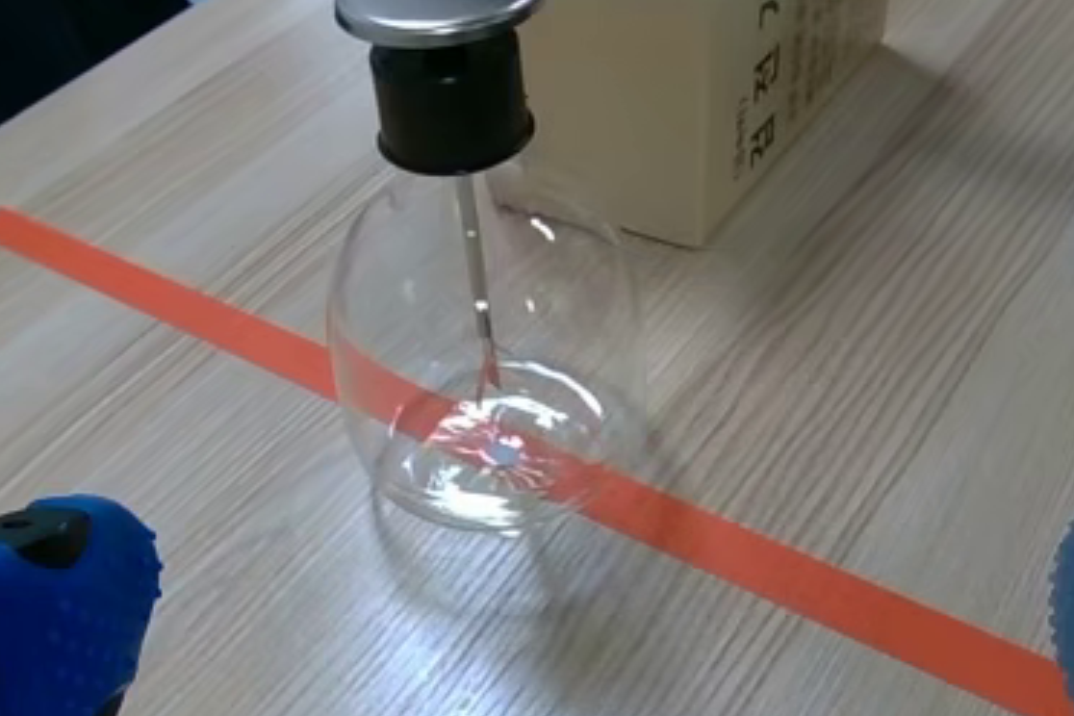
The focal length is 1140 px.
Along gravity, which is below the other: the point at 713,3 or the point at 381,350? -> the point at 381,350
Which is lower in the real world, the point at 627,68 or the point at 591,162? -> the point at 591,162
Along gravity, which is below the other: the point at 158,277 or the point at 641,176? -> the point at 158,277
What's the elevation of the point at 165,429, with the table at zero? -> approx. 0 centimeters
